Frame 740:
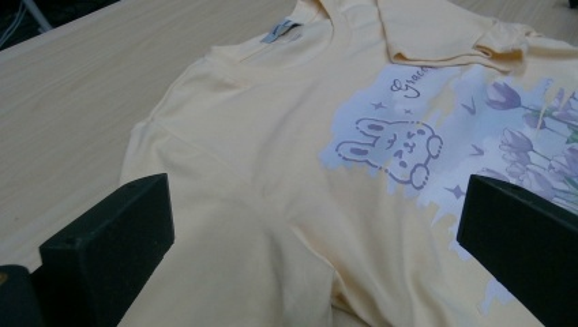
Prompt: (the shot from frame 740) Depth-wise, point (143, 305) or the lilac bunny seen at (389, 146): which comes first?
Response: point (143, 305)

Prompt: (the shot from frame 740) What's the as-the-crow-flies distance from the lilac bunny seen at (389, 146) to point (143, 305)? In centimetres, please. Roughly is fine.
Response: 19 cm

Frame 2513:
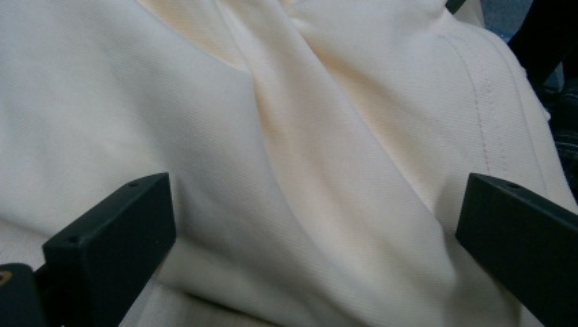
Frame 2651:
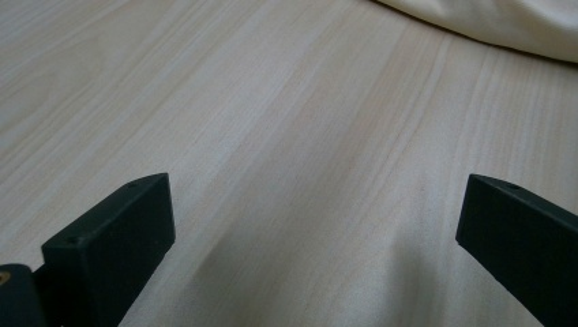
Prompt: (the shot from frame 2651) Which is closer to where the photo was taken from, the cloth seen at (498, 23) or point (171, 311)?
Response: point (171, 311)

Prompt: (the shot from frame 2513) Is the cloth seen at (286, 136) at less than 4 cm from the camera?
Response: no

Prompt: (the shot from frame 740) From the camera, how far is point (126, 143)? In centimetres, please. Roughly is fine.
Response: 24 cm

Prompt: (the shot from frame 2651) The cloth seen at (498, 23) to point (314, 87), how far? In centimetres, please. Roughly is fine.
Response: 11 cm

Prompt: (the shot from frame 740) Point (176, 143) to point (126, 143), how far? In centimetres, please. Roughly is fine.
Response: 4 cm

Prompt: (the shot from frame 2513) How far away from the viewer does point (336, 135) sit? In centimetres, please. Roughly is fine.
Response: 9 cm

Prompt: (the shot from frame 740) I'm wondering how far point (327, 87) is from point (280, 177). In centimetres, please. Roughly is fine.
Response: 10 cm

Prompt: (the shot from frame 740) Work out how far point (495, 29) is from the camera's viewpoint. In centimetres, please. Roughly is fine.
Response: 29 cm

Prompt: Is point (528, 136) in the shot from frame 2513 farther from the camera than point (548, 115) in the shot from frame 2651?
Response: no

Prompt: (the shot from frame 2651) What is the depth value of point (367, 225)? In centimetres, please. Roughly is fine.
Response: 12 cm

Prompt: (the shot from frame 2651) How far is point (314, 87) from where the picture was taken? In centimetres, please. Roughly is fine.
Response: 15 cm

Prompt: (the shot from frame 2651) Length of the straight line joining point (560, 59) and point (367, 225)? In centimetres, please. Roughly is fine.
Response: 14 cm

